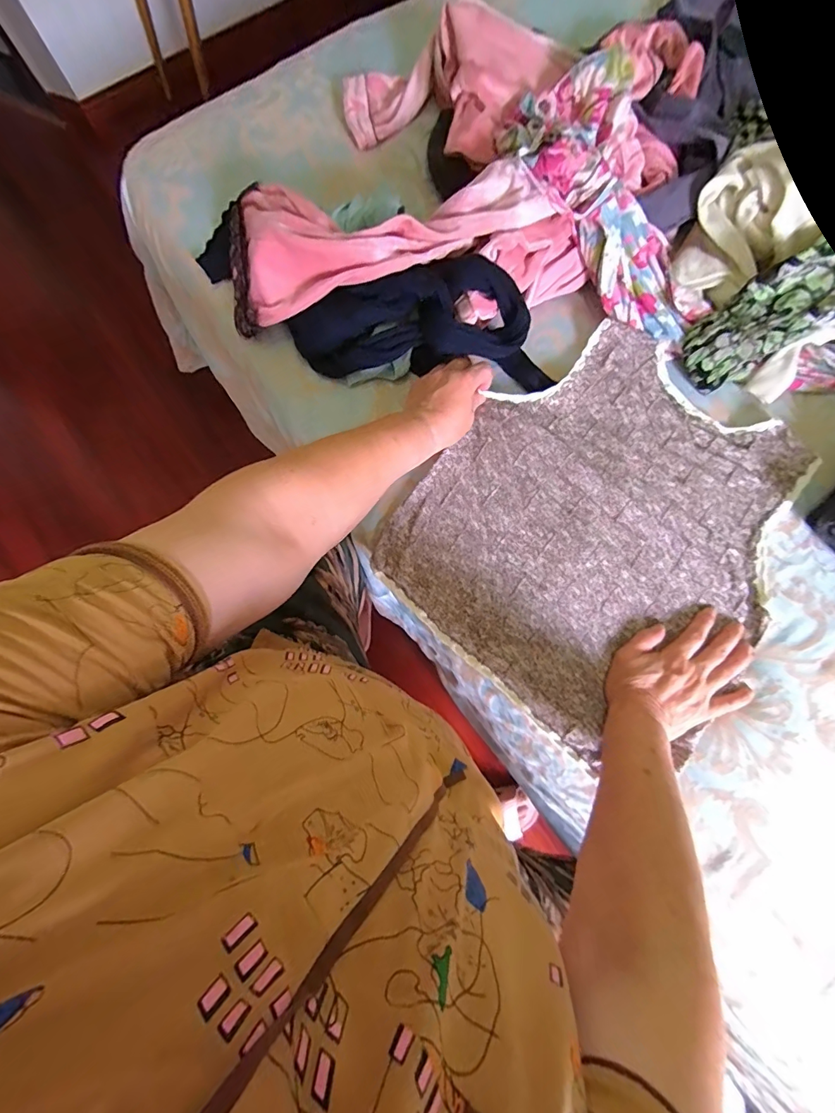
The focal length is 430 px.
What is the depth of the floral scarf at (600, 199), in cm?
52.4
